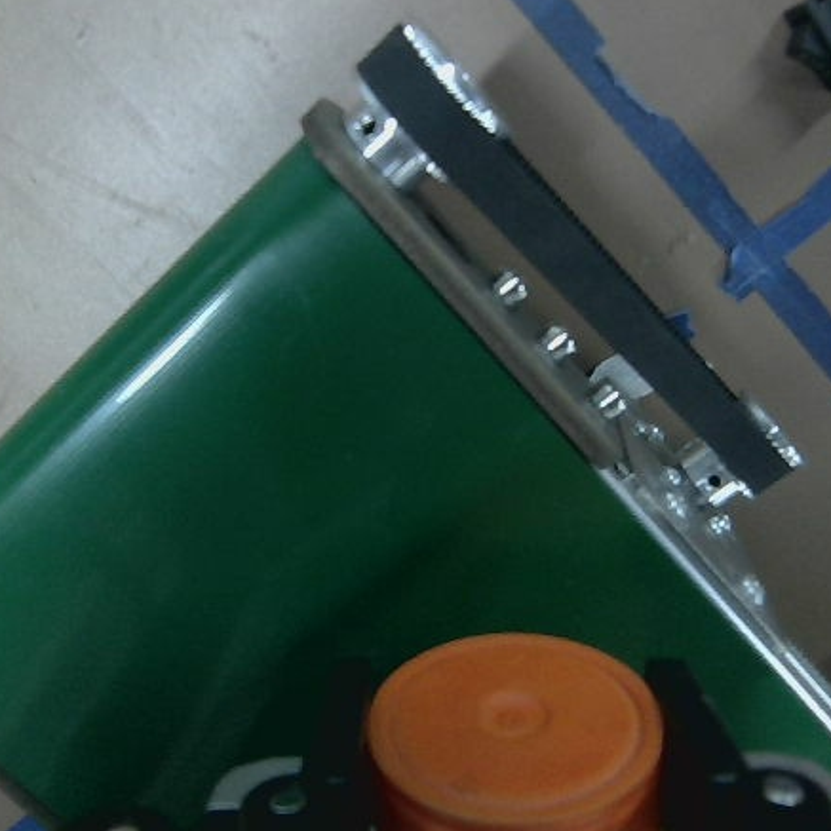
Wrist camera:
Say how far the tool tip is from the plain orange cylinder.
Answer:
27 mm.
